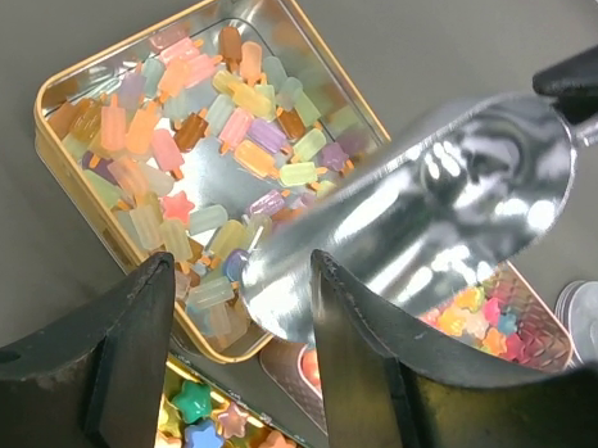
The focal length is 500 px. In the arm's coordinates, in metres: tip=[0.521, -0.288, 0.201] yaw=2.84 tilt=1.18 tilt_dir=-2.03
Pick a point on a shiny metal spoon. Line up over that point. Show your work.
Shiny metal spoon: pixel (471, 185)
Spot straight below the gripper: (146, 306)
Offset right in the image ≈ 0.077 m
Offset up in the image ≈ 0.028 m
Image right, in the arm's axes = (cos(yaw), sin(yaw)) = (cos(2.84), sin(2.84)) = (-0.955, 0.297)
Image up, in the arm's axes = (-sin(yaw), cos(yaw)) = (-0.297, -0.955)
Move = offset right × image right + offset up × image up = 0.077 × (-0.955, 0.297) + 0.028 × (-0.297, -0.955) = (-0.082, -0.004) m
New position = tip + move = (0.521, -0.288) + (-0.082, -0.004) = (0.439, -0.292) m
Length of the move = √((-0.082)² + (-0.004)²) = 0.082 m
Lined up to begin with (within 0.02 m)? 0.082 ≥ 0.02, so no
